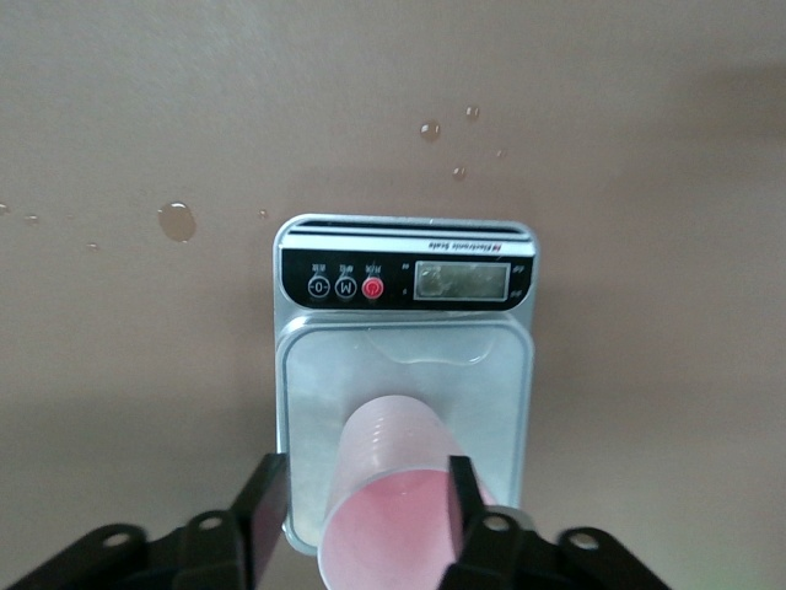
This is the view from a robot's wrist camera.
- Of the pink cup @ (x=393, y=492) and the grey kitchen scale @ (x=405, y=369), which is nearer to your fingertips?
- the pink cup
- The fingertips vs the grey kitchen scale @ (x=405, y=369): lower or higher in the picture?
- lower
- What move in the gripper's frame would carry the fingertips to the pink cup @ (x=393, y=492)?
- 0.9 cm right, 2.4 cm down, 3.9 cm forward
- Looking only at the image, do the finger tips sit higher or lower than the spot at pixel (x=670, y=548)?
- higher
